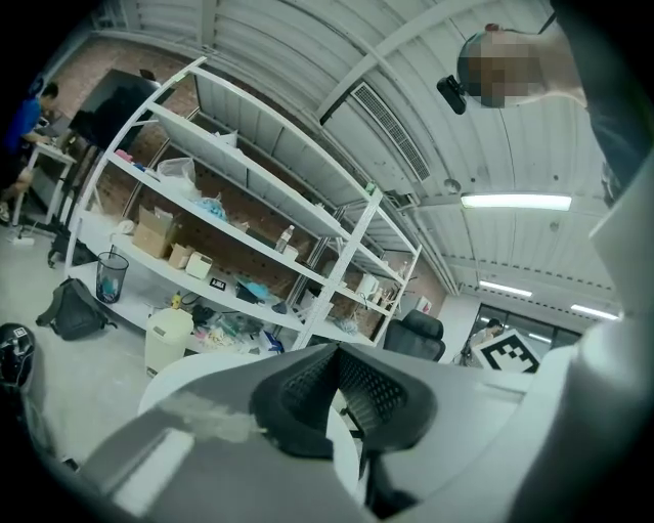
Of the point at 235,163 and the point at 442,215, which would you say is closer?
the point at 235,163

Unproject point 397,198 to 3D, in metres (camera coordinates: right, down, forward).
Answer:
(1.094, -0.995, 2.181)

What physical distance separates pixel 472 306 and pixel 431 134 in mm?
4745

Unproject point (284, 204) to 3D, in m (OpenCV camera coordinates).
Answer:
(-0.380, -0.506, 1.296)

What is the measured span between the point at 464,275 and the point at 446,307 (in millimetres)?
1169

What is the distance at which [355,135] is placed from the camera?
4.598 feet

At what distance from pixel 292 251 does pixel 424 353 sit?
126.6cm

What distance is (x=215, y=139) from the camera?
0.680m

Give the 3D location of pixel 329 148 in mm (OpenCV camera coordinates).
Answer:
(18, -1404, 1681)

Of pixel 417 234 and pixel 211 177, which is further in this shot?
pixel 417 234

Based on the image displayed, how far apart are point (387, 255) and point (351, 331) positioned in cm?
142.3

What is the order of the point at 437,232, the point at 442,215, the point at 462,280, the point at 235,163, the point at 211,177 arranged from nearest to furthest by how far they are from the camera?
the point at 235,163 < the point at 211,177 < the point at 442,215 < the point at 437,232 < the point at 462,280

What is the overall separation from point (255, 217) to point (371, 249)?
155.3 centimetres

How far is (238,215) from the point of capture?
1363 millimetres

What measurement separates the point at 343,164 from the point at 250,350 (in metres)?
2.252

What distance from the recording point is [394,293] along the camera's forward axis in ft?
7.077

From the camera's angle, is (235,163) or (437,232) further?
(437,232)

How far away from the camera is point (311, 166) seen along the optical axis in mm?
1262

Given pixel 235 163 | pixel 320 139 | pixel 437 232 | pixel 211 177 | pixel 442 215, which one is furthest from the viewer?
pixel 437 232

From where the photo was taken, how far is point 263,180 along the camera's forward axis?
100.7 cm

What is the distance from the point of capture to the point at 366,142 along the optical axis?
142.3cm

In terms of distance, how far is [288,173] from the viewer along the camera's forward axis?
147.8 centimetres

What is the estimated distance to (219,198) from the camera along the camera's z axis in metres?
1.100
